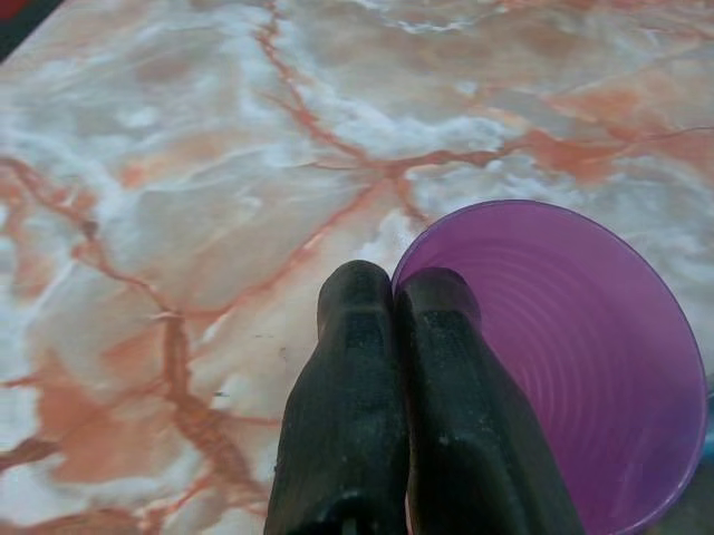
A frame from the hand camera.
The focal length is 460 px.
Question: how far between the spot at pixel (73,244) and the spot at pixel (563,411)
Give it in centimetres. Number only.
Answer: 24.5

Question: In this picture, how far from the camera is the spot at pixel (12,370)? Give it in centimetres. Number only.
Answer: 19.5

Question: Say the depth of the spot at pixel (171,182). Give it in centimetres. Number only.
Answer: 26.8

